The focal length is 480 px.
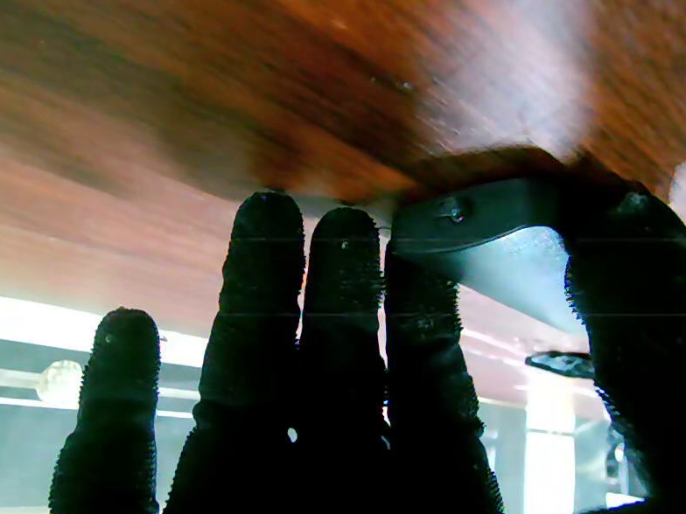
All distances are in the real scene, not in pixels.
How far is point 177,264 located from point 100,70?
13.5 cm

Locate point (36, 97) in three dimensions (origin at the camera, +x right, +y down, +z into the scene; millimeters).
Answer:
(-59, -31, 88)

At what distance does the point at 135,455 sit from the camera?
0.342ft

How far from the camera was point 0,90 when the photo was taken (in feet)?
0.284

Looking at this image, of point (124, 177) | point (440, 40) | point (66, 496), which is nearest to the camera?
point (440, 40)

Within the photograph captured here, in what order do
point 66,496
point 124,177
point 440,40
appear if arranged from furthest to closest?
1. point 124,177
2. point 66,496
3. point 440,40

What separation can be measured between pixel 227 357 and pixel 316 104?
5.0 cm

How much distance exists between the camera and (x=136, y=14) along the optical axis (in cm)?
6.4

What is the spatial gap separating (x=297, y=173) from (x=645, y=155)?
6.4cm

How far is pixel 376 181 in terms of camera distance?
9.6cm

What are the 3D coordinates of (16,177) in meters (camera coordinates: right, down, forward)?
(-0.092, -0.023, 0.129)

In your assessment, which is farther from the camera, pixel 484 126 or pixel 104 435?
pixel 104 435

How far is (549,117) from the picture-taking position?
0.250 ft

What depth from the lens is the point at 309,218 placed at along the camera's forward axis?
0.116m

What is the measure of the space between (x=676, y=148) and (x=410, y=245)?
47 mm

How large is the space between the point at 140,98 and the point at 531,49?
65 millimetres

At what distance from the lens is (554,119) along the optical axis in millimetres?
76

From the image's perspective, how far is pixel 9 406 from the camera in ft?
1.316

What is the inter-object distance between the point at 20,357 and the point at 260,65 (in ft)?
1.477

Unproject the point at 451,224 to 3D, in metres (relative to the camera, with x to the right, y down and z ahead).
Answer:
(0.020, -0.006, 0.091)

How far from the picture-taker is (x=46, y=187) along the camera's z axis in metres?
0.134

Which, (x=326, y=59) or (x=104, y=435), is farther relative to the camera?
(x=104, y=435)

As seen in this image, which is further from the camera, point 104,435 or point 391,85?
point 104,435
